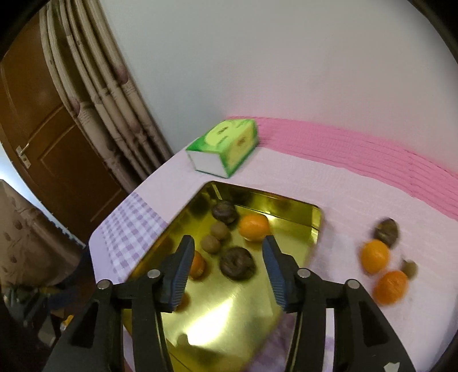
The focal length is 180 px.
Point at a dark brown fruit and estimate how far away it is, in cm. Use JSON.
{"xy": [237, 265], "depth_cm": 18.8}
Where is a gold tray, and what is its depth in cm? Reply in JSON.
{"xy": [223, 320], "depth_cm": 16.4}
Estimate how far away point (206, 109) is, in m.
0.629
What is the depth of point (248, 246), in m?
0.223
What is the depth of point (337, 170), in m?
0.263
